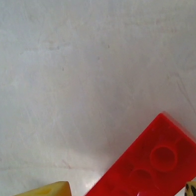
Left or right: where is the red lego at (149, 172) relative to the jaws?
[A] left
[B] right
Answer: B
